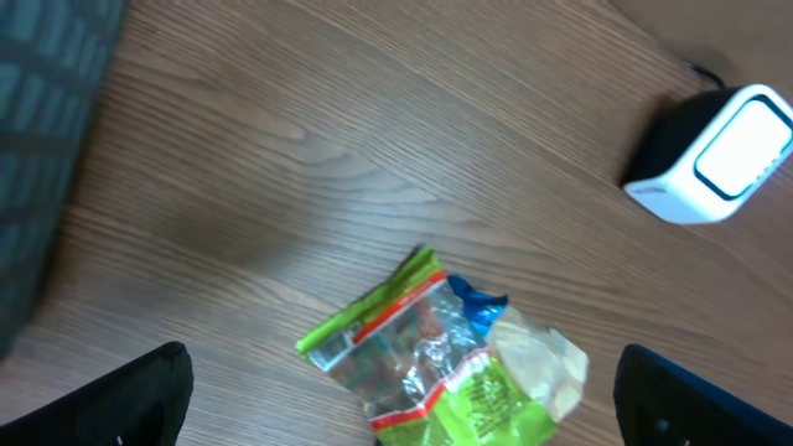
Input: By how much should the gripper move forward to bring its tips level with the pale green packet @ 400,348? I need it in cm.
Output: About 17.3cm.
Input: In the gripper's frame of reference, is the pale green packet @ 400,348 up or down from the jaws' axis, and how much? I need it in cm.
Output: 15.8cm down.
